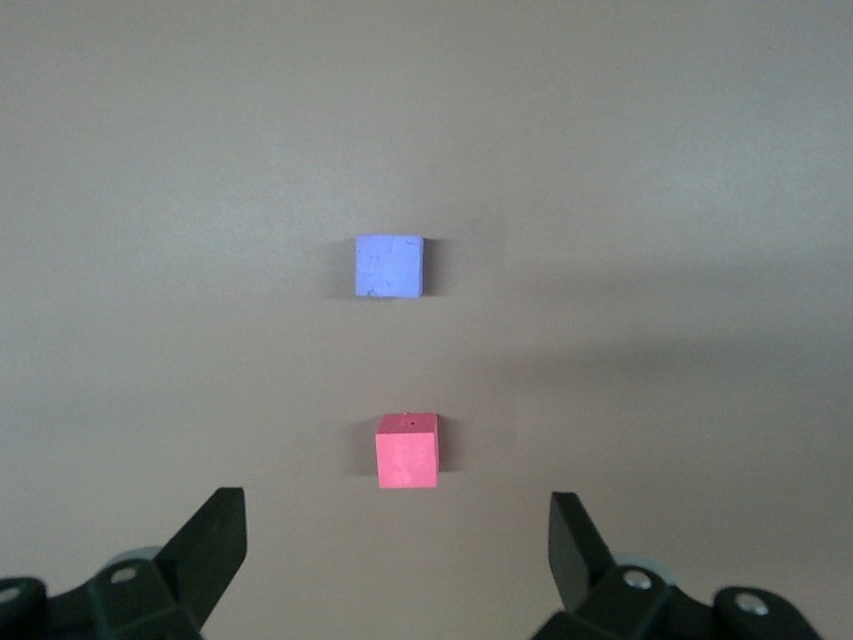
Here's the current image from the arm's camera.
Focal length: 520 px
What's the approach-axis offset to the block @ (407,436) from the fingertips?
35.0 centimetres.
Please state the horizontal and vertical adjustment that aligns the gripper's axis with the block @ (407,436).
1.4 centimetres left and 8.0 centimetres down.
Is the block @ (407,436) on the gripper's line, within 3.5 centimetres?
No.
